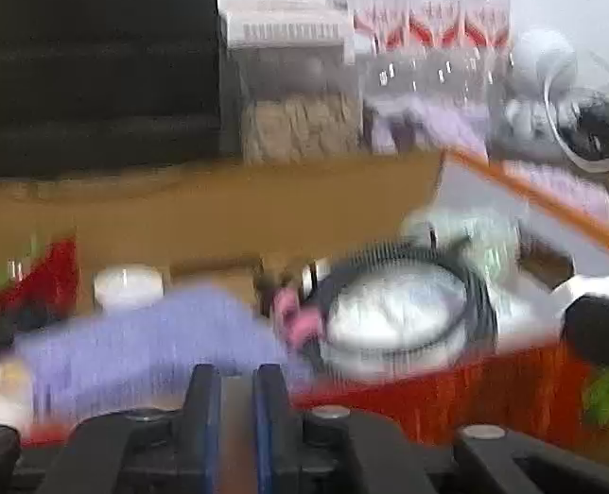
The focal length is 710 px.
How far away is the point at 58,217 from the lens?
39.5 centimetres

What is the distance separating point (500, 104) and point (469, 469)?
709mm

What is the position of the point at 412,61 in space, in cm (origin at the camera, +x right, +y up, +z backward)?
(10.8, 18.0, -67.1)

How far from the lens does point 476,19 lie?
2.209 feet

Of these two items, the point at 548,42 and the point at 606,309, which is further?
the point at 548,42

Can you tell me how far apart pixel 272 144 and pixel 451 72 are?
0.23 metres

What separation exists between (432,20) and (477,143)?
18.2cm

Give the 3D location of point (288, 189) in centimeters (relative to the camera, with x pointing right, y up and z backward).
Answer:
(-1.0, 3.6, -44.1)

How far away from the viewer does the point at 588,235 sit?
1.155 feet

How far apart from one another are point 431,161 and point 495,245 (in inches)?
4.39

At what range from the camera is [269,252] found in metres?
0.45

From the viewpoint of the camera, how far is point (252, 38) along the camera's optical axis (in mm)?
506

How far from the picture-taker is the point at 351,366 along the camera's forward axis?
28.9cm

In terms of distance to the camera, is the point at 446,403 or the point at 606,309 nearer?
the point at 606,309

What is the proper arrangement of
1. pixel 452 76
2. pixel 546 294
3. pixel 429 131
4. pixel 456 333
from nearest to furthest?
pixel 456 333
pixel 546 294
pixel 429 131
pixel 452 76

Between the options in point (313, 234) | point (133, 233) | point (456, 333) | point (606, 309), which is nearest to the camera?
point (606, 309)

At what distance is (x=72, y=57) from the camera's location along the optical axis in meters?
0.52

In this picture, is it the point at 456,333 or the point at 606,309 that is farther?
the point at 456,333

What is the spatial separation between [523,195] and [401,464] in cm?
33.8

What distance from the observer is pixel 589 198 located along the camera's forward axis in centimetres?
46.9

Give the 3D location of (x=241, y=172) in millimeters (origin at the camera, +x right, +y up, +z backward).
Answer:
(-38, 45, -425)

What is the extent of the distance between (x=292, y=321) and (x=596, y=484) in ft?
0.77

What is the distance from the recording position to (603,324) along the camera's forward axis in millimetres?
176
